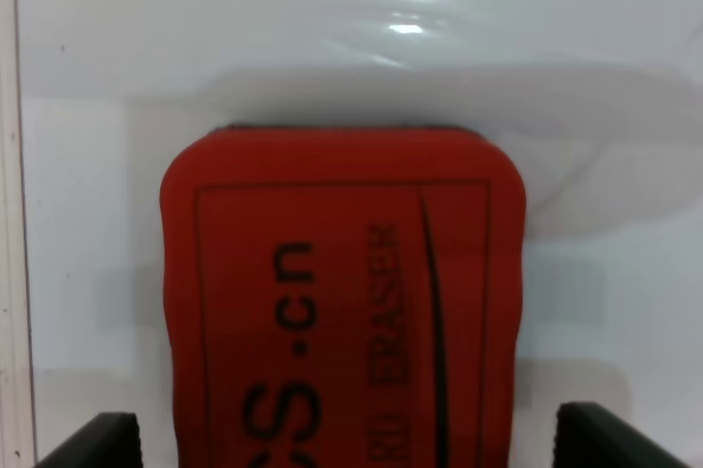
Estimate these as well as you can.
[request] wrist camera vertical offset from the gripper's centerline to the red eraser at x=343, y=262
Use cm.
[reply] 3.2 up
